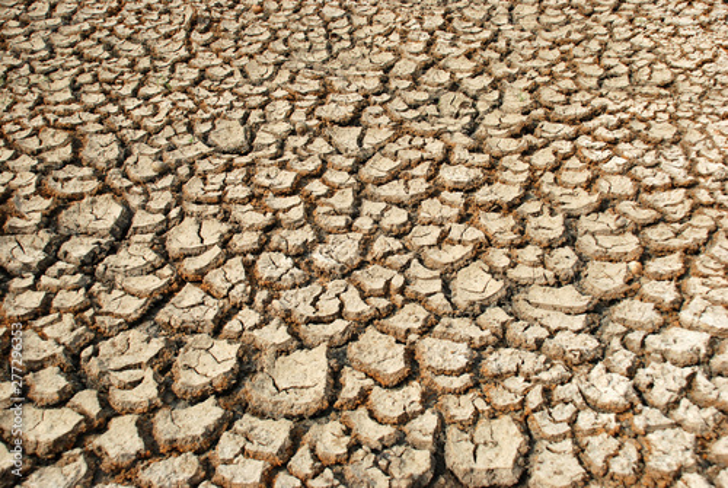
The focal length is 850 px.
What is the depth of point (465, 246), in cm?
138.2
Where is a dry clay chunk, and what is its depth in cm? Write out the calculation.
Pixel: (291, 385)
Opposite edges: (249, 404), (328, 369)
Span in pixels = sqrt((328 - 249)^2 + (404 - 369)^2) = 86 px
Actual span ≈ 12.0 cm
Depth = focal length * actual span / span in pixels = 850 * 12.0 / 86 = 118.6 cm
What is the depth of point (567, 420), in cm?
112.6
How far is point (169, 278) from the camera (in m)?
1.337
